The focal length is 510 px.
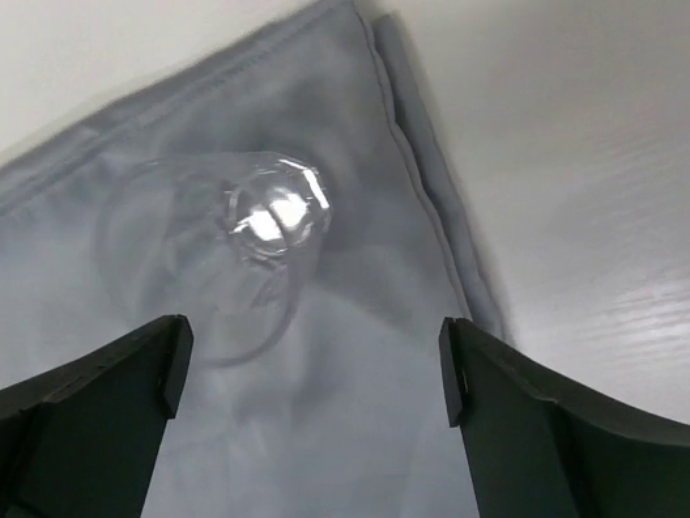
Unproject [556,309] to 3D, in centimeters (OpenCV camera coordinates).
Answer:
(8.0, 1.9, 19.6)

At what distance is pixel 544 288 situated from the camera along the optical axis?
0.19 meters

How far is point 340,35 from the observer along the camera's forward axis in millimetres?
176

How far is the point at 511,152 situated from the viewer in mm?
180

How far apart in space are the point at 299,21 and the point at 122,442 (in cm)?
14.3

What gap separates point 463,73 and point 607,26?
0.147 ft

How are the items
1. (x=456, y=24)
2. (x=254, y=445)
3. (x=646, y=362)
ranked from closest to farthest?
(x=456, y=24) → (x=646, y=362) → (x=254, y=445)

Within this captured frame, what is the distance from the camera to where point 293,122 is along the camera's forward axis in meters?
0.19

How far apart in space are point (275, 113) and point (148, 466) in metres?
0.13

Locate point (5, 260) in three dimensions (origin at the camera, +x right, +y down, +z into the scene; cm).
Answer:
(-16.6, 0.1, 24.4)

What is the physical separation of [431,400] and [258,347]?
0.08 m

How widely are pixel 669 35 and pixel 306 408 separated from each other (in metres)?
0.20

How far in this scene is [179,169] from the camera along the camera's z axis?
208mm

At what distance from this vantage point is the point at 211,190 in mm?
208

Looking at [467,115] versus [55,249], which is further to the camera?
[55,249]

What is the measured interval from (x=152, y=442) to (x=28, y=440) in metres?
0.05

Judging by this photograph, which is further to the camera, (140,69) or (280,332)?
(280,332)

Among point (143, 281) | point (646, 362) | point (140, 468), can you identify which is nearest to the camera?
point (140, 468)

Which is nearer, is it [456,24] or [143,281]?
[456,24]

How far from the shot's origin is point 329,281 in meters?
0.21

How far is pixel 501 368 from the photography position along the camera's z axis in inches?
4.09

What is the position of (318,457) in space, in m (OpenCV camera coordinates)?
(-0.013, 0.096, 0.247)

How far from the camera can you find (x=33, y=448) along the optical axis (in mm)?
77
